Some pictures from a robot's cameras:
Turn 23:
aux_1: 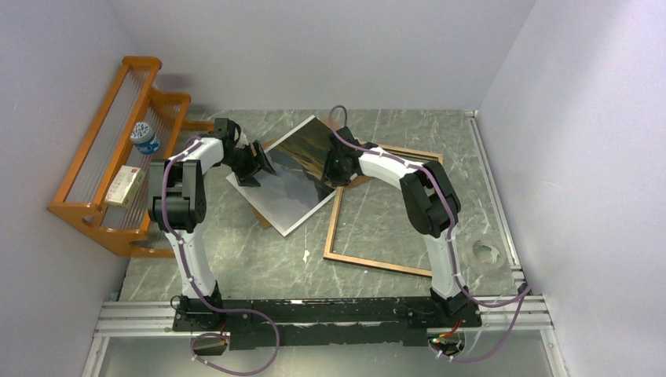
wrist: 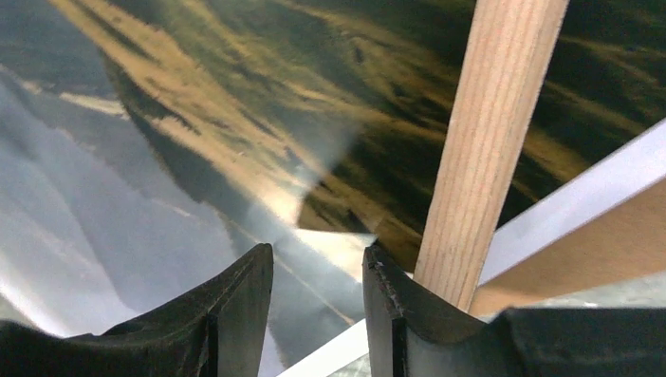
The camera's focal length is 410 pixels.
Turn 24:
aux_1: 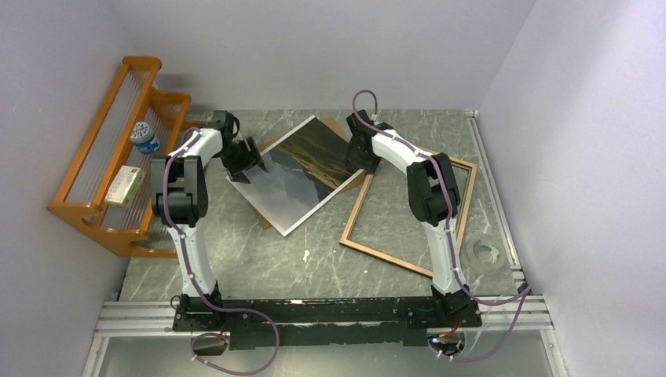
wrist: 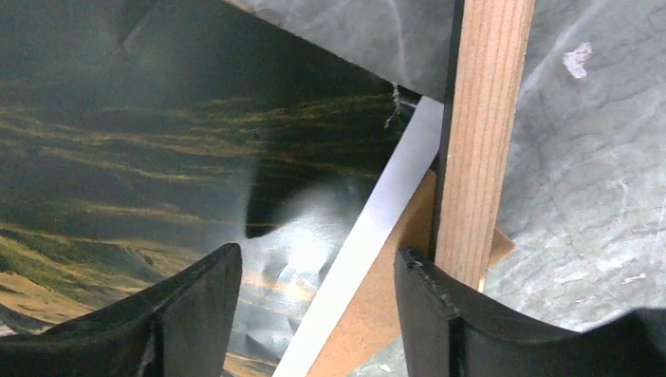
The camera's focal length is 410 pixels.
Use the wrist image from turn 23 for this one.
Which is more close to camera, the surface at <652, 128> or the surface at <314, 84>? The surface at <652, 128> is closer.
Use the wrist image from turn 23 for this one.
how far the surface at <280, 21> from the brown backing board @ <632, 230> Best guess: 123 mm.
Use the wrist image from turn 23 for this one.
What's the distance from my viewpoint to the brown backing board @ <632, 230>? Its depth is about 117 mm.
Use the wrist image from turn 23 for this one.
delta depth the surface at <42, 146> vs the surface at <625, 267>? About 78 mm further away.
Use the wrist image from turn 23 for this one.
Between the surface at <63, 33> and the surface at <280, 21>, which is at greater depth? Probably the surface at <63, 33>.
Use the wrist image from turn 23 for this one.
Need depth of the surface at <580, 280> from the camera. The camera is 130 mm from the surface at <580, 280>.
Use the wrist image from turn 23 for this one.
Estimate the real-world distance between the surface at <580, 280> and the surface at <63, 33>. I get 214 mm.
